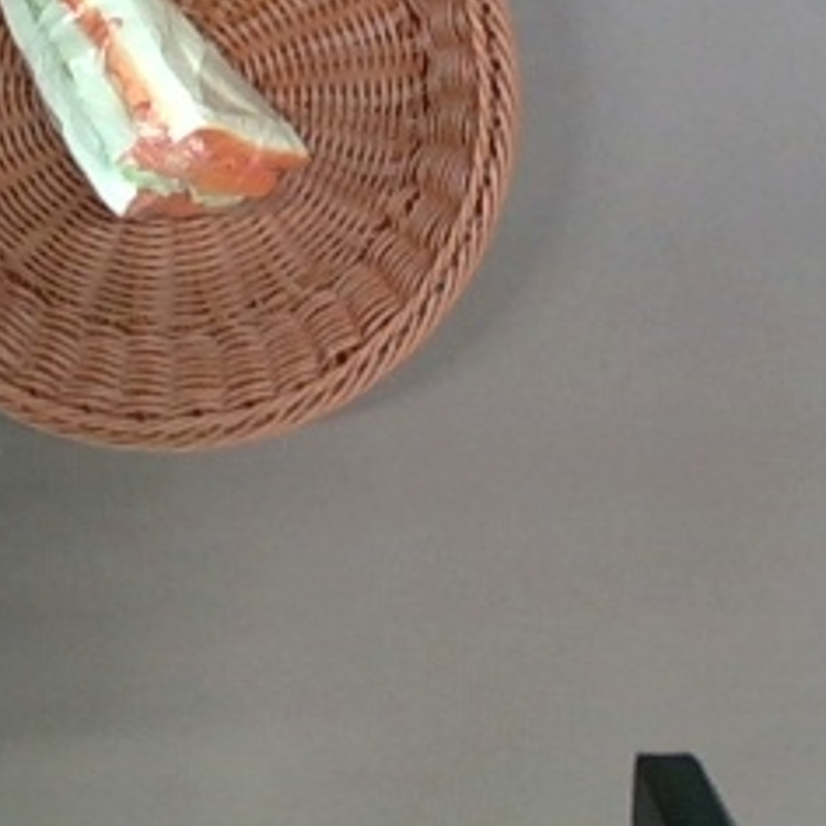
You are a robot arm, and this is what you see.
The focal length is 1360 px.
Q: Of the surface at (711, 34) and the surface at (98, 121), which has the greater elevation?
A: the surface at (98, 121)
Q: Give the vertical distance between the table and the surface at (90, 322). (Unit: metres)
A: 0.026 m
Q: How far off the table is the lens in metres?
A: 0.601 m
